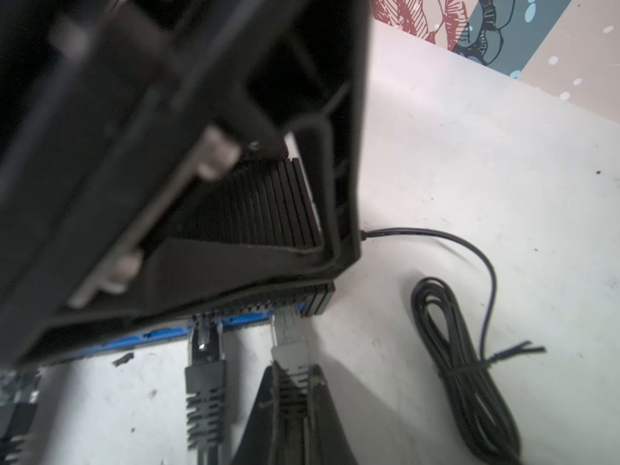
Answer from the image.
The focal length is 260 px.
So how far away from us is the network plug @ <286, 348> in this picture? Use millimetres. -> About 93 mm.
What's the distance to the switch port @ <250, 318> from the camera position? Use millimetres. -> About 102 mm.
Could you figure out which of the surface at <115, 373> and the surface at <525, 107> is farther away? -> The surface at <525, 107>.
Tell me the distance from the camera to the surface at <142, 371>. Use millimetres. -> About 91 mm.
